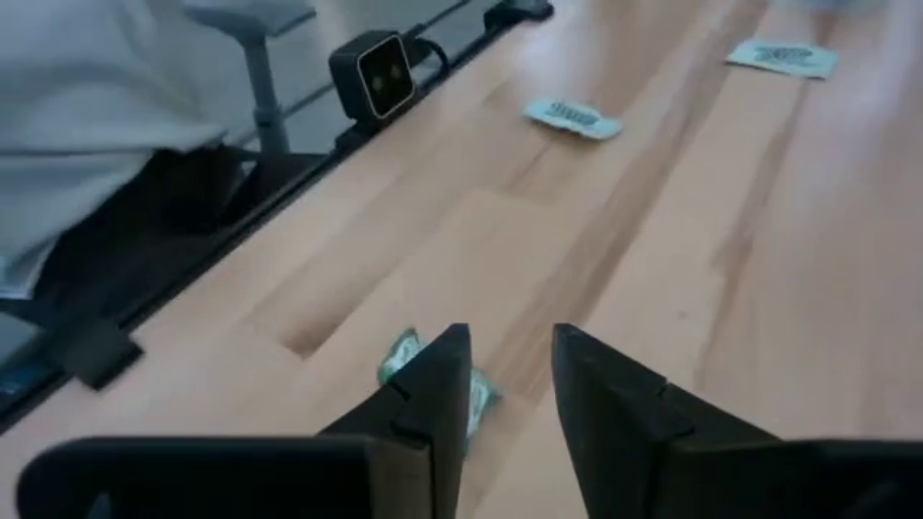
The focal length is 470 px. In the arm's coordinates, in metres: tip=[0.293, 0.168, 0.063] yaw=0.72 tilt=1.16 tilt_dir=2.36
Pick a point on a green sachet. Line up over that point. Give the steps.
Green sachet: pixel (482, 388)
Spot straight below the gripper: (524, 462)
Gap right in the picture ≈ -0.013 m
Gap up in the picture ≈ 0.026 m
Picture right, in the arm's axes = (cos(yaw), sin(yaw)) = (cos(0.72), sin(0.72)) = (0.752, 0.659)
Picture up, in the arm's axes = (-sin(yaw), cos(yaw)) = (-0.659, 0.752)
Move = gap right * picture right + gap up * picture up = -0.013 * (0.752, 0.659) + 0.026 * (-0.659, 0.752) = (-0.027, 0.011) m
Target = tip + move = (0.293, 0.168) + (-0.027, 0.011) = (0.266, 0.179) m
Distance to move = sqrt((-0.027)^2 + 0.011^2) = 0.029 m
Lined up before the move (within 0.02 m)? 0.029 >= 0.02, so no
